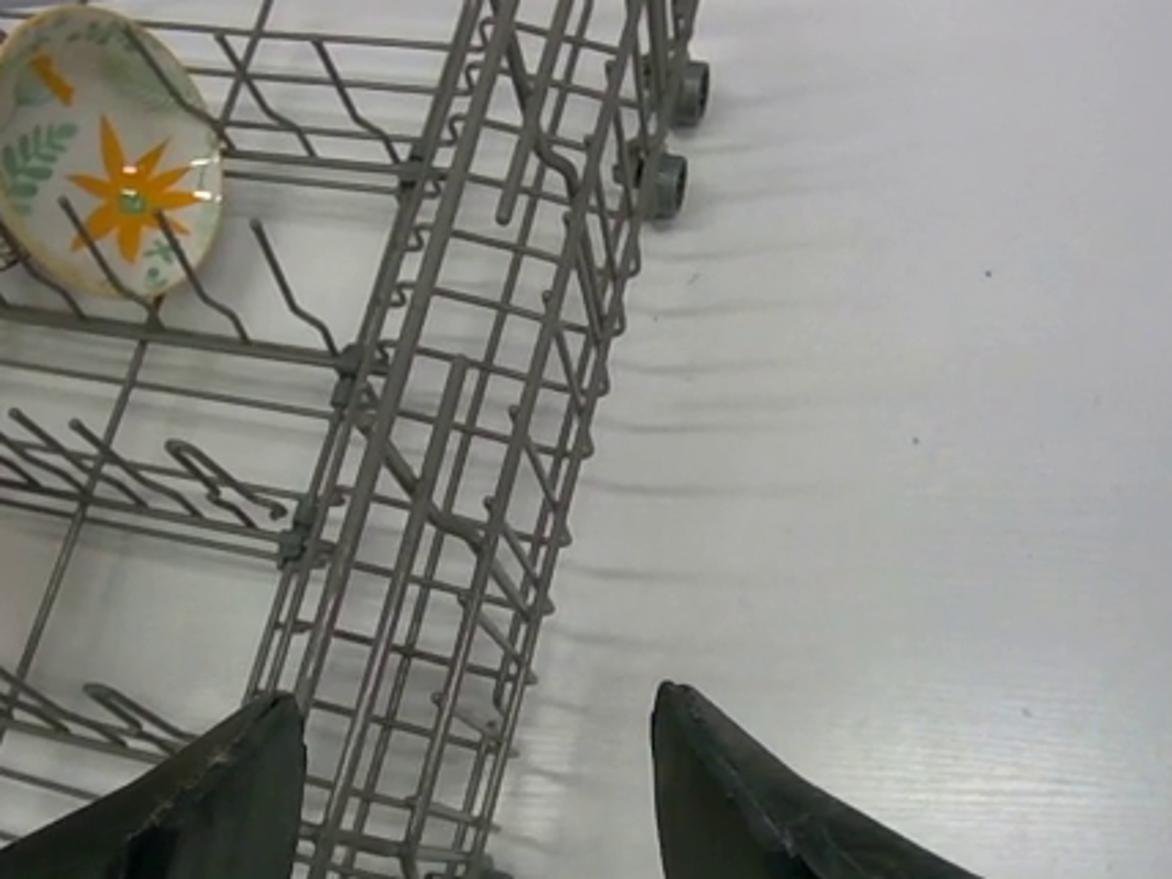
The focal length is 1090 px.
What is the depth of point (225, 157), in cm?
52.8
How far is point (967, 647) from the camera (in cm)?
43.4
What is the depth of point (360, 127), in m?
0.530
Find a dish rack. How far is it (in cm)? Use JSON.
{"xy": [373, 469], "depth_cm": 24.3}
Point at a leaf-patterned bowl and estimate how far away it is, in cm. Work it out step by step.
Pixel: (91, 130)
Edges: (99, 9), (99, 294)
Span in pixels = 294 - 9 = 285 px
Real span: about 11.8 cm
Distance from the camera = focal length * real span / span in pixels = 1090 * 11.8 / 285 = 45.1 cm
